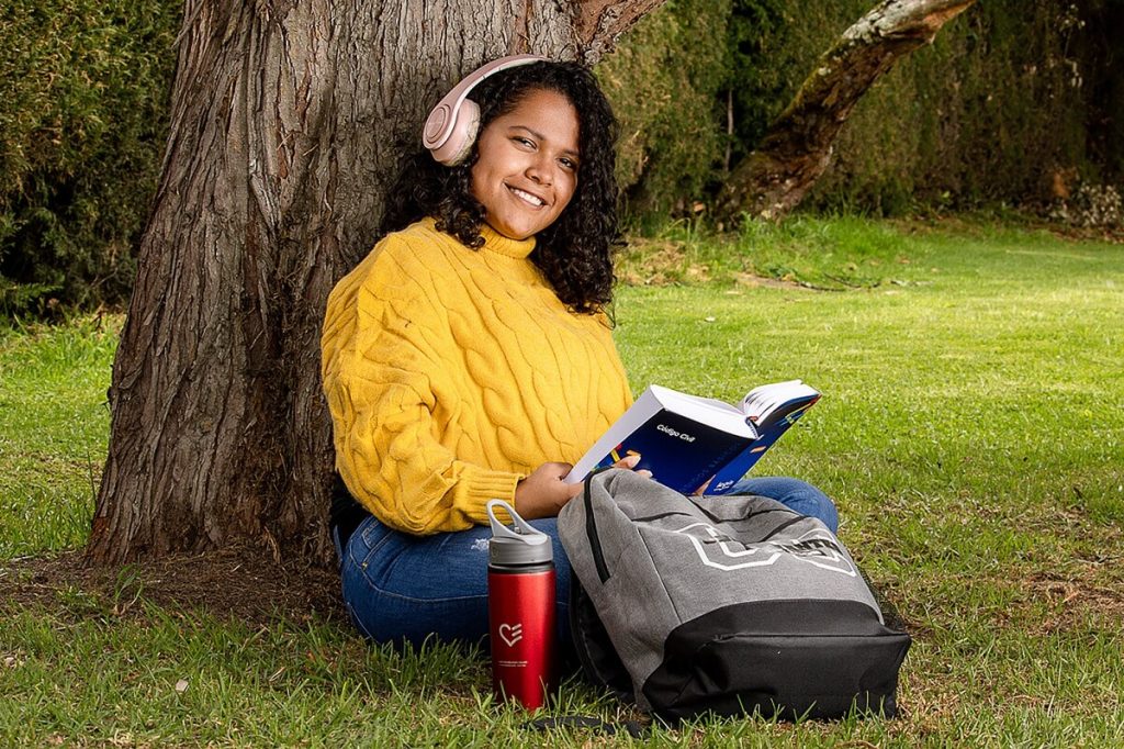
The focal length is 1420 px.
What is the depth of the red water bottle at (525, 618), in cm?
260.0
